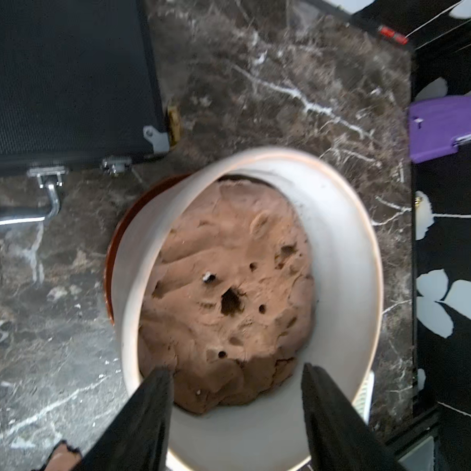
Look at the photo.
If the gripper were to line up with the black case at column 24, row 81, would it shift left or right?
left
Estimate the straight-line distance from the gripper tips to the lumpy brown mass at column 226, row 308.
13.0 cm
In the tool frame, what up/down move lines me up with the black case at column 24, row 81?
up 9.1 cm
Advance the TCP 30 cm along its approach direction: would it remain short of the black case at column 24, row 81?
no
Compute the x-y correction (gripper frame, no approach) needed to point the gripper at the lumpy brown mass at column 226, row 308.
left 0.9 cm; down 7.0 cm
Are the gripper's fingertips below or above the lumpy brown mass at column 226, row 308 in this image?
below
